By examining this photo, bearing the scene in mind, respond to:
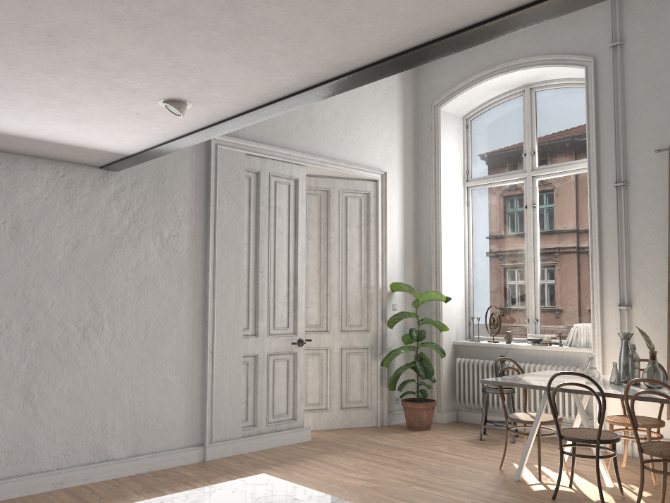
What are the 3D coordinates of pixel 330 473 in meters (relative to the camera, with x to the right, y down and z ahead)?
(-0.04, 1.81, 5.06)

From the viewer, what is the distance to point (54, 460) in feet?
15.2

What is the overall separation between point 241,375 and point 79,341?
1557 millimetres

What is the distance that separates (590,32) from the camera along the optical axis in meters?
6.26

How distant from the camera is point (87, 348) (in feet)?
15.9

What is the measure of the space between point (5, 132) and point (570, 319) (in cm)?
560

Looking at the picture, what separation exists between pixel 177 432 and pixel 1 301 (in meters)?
1.81

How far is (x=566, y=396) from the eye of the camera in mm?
6290

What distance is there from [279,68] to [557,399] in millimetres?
4944

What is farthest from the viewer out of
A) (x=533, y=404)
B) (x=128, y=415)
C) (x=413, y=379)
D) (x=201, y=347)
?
(x=413, y=379)

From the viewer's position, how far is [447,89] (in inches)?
296

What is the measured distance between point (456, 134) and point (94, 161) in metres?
4.55

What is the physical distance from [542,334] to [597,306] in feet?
2.81

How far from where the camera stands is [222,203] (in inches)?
227

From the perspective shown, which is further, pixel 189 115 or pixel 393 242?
pixel 393 242

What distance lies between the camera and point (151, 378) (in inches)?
204

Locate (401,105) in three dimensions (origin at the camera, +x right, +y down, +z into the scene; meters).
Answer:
(0.82, -1.78, 7.65)

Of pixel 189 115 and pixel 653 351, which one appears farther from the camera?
pixel 653 351

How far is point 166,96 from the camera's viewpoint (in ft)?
10.8

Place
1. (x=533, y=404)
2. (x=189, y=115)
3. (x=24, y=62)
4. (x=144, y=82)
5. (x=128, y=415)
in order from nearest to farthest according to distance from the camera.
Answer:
1. (x=24, y=62)
2. (x=144, y=82)
3. (x=189, y=115)
4. (x=128, y=415)
5. (x=533, y=404)

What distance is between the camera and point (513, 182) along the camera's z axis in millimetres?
7338

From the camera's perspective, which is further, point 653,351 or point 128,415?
point 128,415

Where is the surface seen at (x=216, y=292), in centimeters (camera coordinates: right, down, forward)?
(-108, 37, 568)
